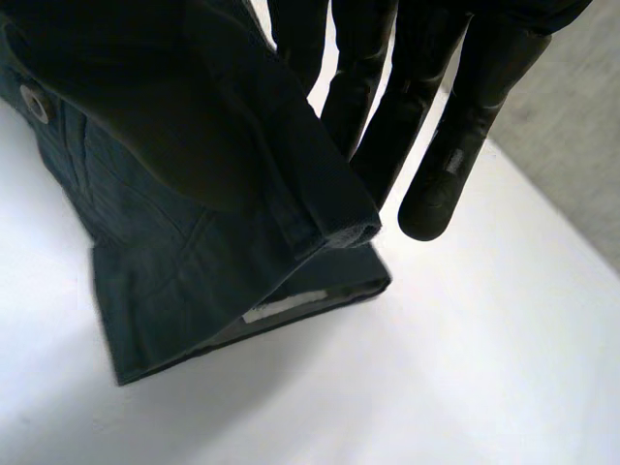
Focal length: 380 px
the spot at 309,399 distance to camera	24.6 cm.
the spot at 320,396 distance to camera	25.1 cm.
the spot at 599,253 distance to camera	66.3 cm.
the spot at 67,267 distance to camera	22.4 cm.
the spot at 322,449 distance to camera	23.3 cm.
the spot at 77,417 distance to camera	18.5 cm.
